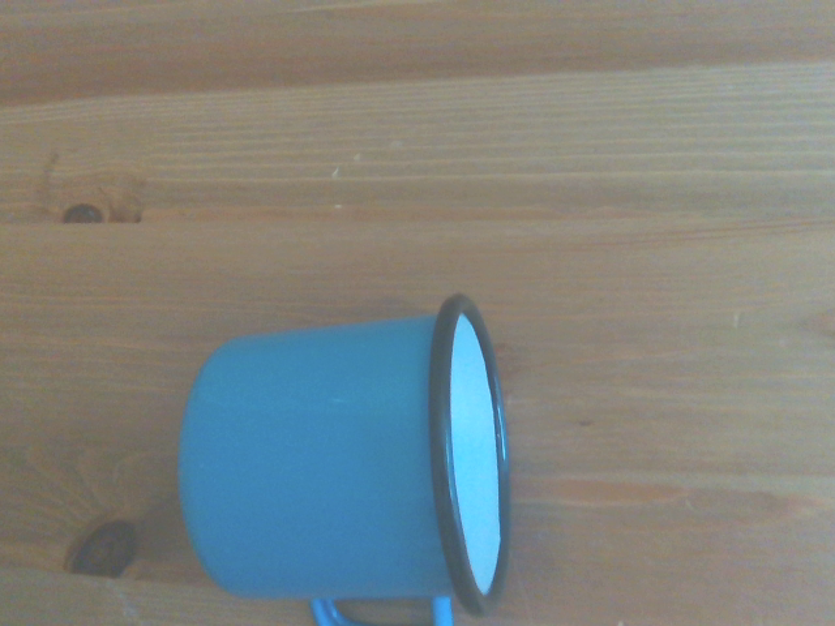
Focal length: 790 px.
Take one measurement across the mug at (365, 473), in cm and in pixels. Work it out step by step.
True size: about 10.5 cm
Endpoints: (182, 503), (508, 451)
Size in pixels = sqrt((508 - 182)^2 + (503 - 451)^2) = 330 px
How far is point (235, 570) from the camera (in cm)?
21.9
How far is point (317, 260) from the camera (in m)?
0.30
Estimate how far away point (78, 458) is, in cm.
30.6
